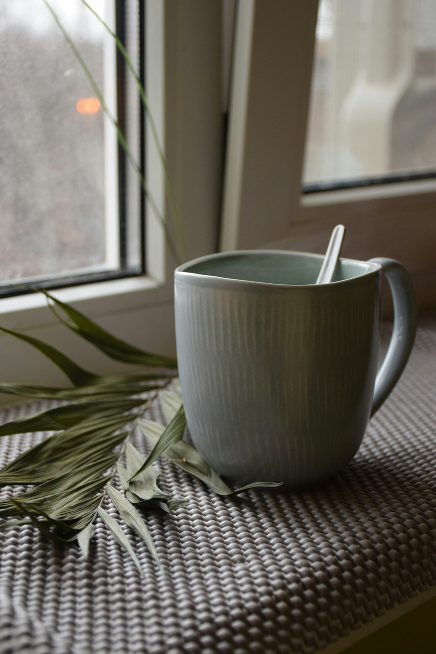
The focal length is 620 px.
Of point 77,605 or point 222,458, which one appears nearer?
point 77,605

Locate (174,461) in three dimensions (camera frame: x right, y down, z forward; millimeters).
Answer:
(-30, 92, 424)

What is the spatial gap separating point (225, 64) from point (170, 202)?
5.6 inches

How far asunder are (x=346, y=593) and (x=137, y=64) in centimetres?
47

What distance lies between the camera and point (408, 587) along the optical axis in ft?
1.11

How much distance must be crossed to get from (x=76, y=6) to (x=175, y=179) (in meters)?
0.17

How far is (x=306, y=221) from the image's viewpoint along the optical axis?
2.21ft

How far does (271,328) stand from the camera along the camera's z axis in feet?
1.10

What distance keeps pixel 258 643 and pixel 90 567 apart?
92 millimetres

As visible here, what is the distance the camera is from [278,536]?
0.34 meters

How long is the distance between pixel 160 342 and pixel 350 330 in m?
0.31

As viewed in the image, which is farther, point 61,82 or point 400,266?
point 61,82

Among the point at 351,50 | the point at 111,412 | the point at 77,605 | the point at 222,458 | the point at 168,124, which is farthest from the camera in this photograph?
the point at 351,50

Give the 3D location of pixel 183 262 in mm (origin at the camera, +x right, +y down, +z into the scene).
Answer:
(-34, -63, 602)

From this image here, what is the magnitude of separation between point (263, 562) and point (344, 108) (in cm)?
59

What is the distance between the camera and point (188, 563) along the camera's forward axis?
32cm

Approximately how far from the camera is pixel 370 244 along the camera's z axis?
0.74m

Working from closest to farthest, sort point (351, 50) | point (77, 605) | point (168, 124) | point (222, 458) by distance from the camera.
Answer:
point (77, 605) → point (222, 458) → point (168, 124) → point (351, 50)

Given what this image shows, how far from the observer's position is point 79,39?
540mm

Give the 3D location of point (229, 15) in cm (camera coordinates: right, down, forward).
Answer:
(1, -29, 58)

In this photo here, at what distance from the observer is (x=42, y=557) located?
1.06 ft

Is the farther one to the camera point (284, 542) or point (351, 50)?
point (351, 50)

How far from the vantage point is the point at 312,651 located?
300 millimetres
